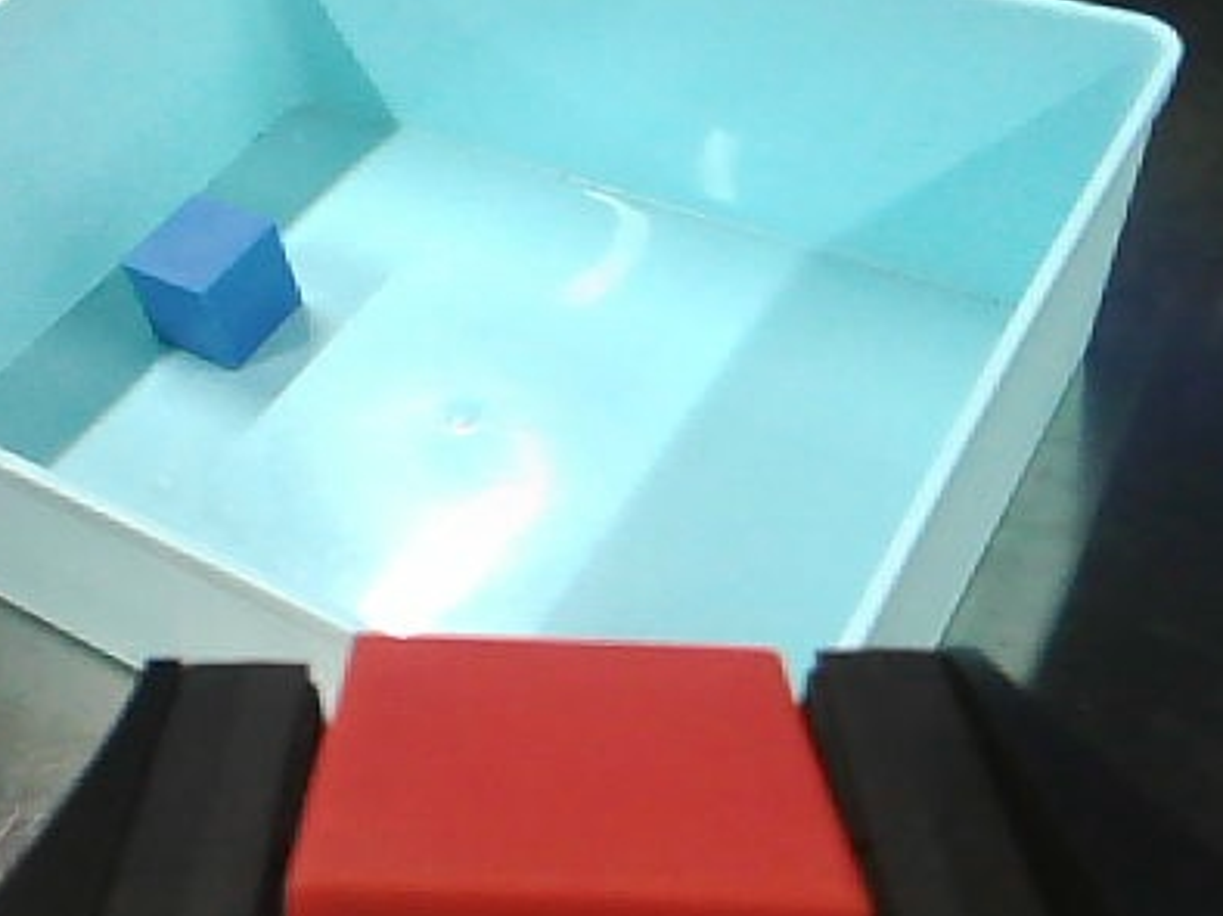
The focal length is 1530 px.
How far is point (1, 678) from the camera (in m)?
0.406
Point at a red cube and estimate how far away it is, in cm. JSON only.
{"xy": [578, 911], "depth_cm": 8.8}
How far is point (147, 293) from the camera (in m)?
0.467
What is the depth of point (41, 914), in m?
0.084
